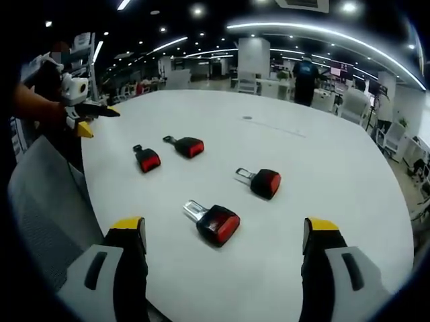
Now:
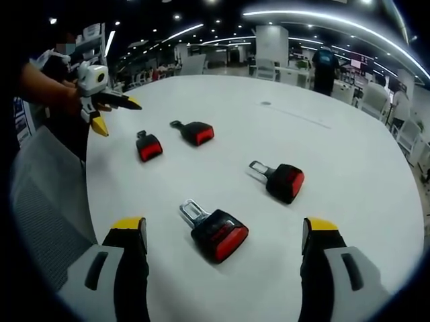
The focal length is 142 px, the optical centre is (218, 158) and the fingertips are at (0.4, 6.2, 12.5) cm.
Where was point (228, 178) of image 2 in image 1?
[219, 183]
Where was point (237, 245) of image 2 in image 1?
[233, 231]
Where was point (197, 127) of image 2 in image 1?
[190, 142]
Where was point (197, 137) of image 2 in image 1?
[190, 150]
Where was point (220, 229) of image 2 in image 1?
[218, 219]
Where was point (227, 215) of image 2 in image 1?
[223, 208]
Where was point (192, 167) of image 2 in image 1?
[188, 175]
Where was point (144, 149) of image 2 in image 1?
[145, 161]
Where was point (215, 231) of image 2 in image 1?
[215, 221]
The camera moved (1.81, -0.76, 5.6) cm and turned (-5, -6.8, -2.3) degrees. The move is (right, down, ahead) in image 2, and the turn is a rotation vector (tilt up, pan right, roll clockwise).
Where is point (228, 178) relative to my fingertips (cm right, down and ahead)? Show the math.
Match in image 1: (219, 183)
Lens distortion: small
Without the rotation = (219, 183) rotated by (5, 6.8, 2.3) degrees = (235, 171)
Shift in x = 235 - 228 = 7 px, too small to triangulate
Depth ~ 23.1 cm
Right of the camera = (x - centre x) * depth / focal length = (228 - 218) * 23.1 / 142 = 1.6 cm
Down from the camera = (y - centre y) * depth / focal length = (178 - 158) * 23.1 / 142 = 3.3 cm
Offset = (right, down, depth) - fingertips = (1.6, 3.3, 23.1) - (0.4, 6.2, 12.5) = (1.2, -2.9, 10.6) cm
Would the fingertips close on that exact spot? no
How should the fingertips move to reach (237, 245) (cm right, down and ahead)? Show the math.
Match in image 1: (233, 231)
Lens distortion: too large to triangulate
Depth ~ 13.3 cm
Right of the camera ~ 2.0 cm
Down from the camera ~ 9.5 cm
Offset = (right, down, depth) - fingertips = (2.0, 9.5, 13.3) - (0.4, 6.2, 12.5) = (1.6, 3.3, 0.8) cm
Would the fingertips close on that exact spot? no
